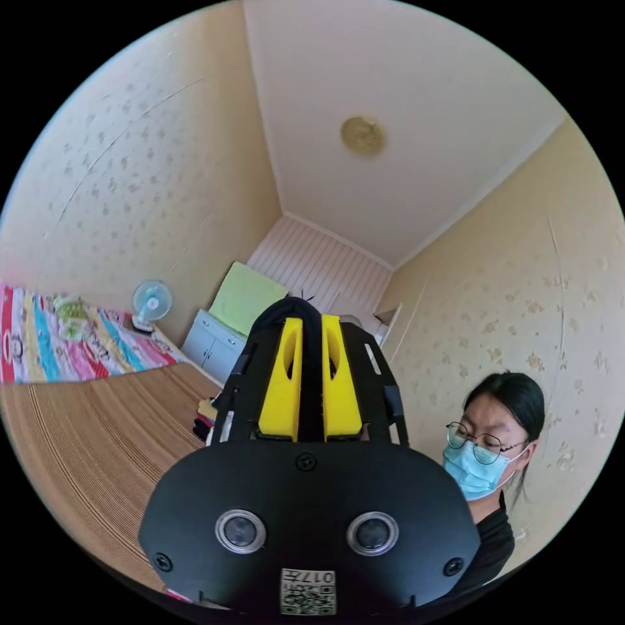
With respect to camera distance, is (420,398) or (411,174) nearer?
(420,398)

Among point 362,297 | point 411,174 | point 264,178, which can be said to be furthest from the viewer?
point 362,297

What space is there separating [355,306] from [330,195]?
1596mm

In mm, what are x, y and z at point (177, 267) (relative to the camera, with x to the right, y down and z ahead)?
(-1353, -497, 1440)

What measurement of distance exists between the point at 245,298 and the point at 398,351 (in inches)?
74.69

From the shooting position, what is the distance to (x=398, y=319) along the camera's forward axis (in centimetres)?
178.1

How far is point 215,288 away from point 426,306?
2.447 metres

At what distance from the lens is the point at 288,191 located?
2.321 m

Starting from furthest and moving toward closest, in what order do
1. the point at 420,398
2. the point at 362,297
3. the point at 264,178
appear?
the point at 362,297
the point at 264,178
the point at 420,398

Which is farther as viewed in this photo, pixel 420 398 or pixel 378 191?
pixel 378 191

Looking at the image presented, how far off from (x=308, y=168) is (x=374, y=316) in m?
2.207

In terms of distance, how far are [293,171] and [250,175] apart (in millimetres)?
604

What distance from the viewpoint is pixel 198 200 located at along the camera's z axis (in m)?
1.252

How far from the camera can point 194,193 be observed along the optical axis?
3.833ft

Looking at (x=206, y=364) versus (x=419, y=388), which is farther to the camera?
(x=206, y=364)

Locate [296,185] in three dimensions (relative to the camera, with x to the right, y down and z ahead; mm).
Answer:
(-280, -1850, 2167)

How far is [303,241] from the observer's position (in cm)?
278.0

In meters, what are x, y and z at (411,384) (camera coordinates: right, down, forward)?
(0.592, 0.412, 1.017)

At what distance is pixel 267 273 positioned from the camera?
2.654 meters

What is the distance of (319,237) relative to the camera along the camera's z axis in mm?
2814

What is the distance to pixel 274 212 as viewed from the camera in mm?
2565

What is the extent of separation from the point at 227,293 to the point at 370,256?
88.80 inches

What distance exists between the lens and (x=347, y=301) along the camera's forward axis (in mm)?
2632
